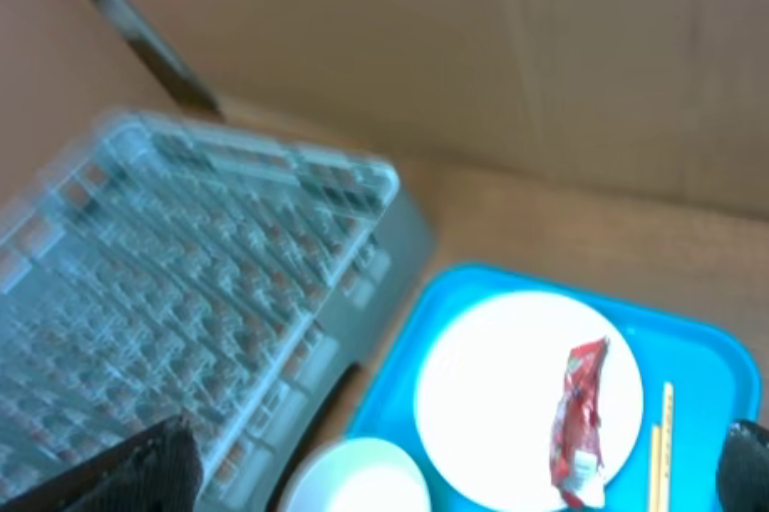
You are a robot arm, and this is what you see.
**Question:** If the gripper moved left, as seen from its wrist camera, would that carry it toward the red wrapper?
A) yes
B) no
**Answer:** B

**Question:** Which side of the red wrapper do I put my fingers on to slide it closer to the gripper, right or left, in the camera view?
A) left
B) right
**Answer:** B

